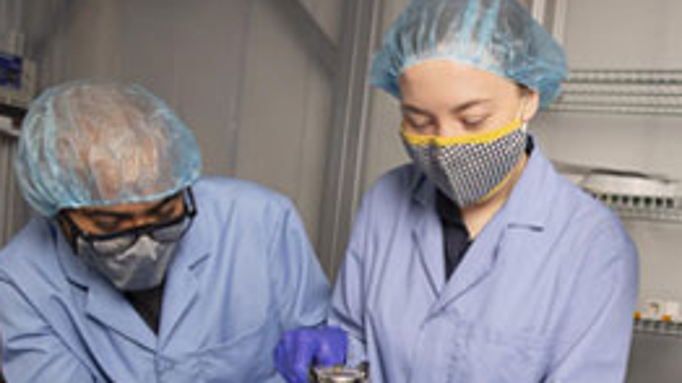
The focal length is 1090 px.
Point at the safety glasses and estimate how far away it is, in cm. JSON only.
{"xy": [139, 233], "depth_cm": 138.7}
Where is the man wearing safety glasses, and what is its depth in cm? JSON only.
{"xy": [144, 300], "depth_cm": 154.0}
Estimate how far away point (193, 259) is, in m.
1.514
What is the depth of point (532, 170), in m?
1.452
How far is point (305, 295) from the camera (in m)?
1.628
